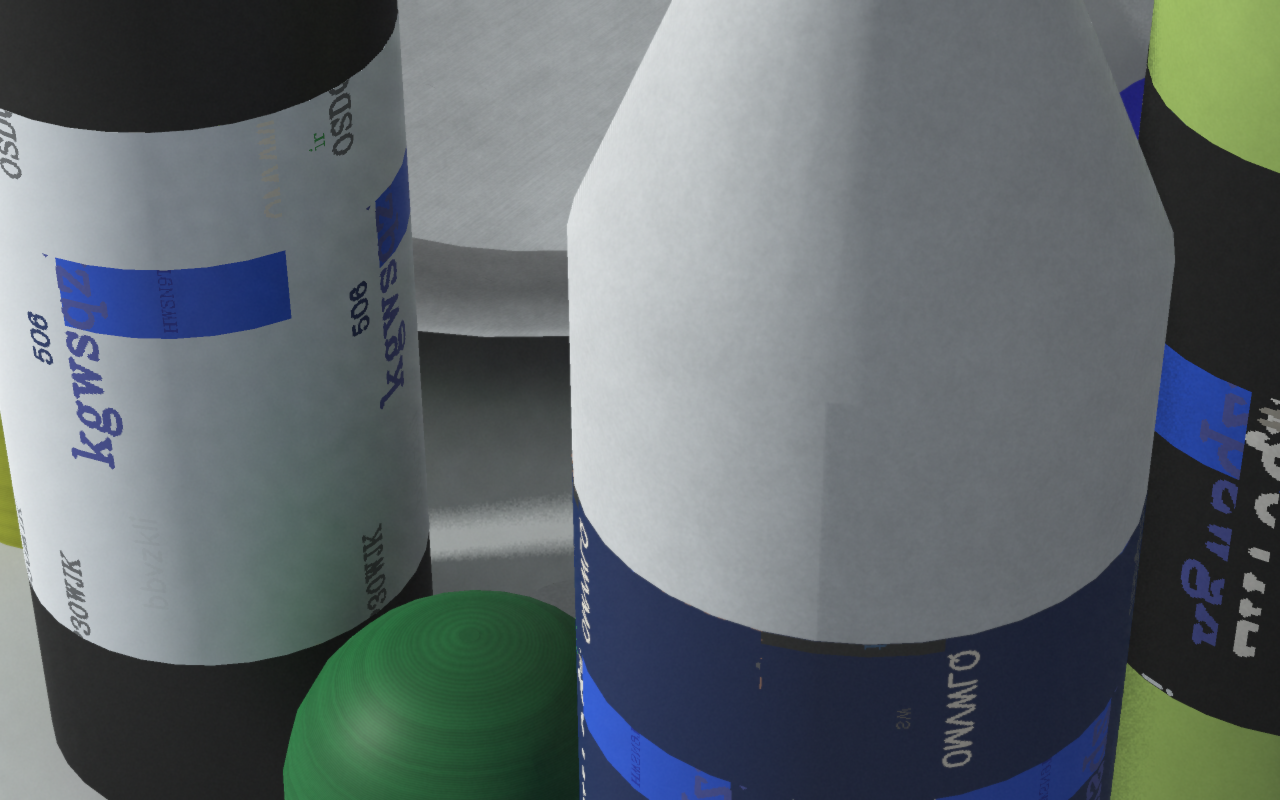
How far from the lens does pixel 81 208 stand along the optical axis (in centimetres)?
46.5

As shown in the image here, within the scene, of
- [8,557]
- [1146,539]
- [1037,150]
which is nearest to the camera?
[1037,150]

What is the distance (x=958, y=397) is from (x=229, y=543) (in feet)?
0.666

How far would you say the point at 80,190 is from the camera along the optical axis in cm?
46.3

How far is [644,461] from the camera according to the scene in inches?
13.93

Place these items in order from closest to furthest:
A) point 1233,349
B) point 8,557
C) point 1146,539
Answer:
1. point 1233,349
2. point 1146,539
3. point 8,557

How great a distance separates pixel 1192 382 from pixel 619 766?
0.137m

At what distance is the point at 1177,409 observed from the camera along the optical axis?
481 mm

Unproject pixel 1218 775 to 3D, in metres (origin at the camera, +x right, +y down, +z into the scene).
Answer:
(0.102, 0.066, 0.513)

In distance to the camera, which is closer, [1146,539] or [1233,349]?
[1233,349]

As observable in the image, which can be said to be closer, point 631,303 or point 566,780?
point 631,303

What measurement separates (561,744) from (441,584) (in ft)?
0.425

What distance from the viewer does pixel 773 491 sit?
13.52 inches

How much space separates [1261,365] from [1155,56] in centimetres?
5.2

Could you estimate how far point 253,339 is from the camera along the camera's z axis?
481 millimetres

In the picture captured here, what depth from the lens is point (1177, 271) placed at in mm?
469

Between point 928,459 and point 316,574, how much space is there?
200mm

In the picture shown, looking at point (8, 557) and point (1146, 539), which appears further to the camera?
point (8, 557)

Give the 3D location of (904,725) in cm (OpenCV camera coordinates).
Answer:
(3.3, 4.1, 36.2)

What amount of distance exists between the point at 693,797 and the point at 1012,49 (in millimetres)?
110

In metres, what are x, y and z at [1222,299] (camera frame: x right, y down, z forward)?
(0.093, -0.016, 0.462)

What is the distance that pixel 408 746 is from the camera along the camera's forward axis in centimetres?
47.3

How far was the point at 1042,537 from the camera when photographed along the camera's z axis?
352 millimetres
